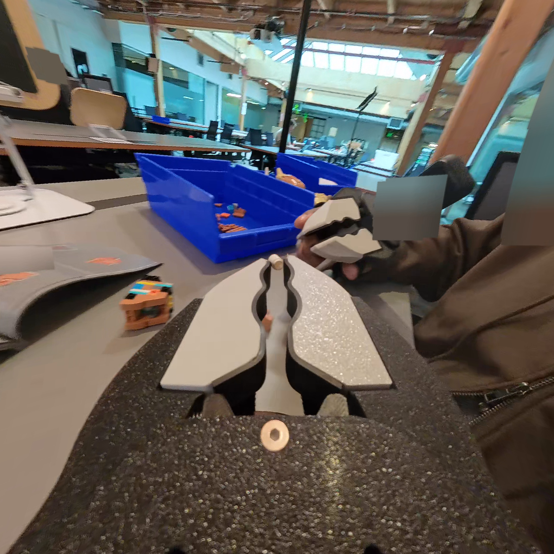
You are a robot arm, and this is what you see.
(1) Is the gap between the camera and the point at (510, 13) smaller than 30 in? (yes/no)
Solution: no
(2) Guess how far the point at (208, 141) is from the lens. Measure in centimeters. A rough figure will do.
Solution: around 301 cm
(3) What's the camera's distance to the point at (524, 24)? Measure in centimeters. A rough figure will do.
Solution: around 109 cm
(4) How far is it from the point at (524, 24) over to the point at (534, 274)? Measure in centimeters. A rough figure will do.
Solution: around 172 cm
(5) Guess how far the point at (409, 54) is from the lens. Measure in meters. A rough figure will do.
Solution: around 4.84 m
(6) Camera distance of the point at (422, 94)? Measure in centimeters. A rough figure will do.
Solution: around 494 cm
